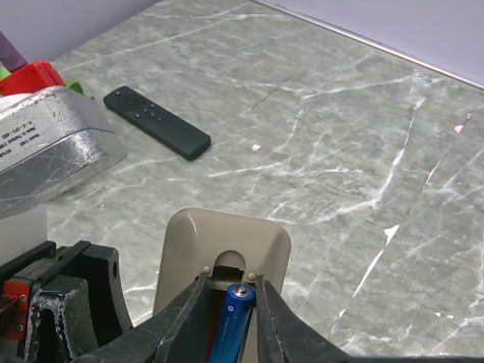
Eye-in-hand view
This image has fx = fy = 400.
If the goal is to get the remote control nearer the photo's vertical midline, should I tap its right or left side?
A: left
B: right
A

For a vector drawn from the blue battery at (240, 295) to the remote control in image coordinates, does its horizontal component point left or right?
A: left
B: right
A

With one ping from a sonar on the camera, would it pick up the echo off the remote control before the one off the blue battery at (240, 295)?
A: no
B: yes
A

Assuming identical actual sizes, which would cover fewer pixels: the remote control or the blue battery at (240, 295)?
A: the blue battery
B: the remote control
B

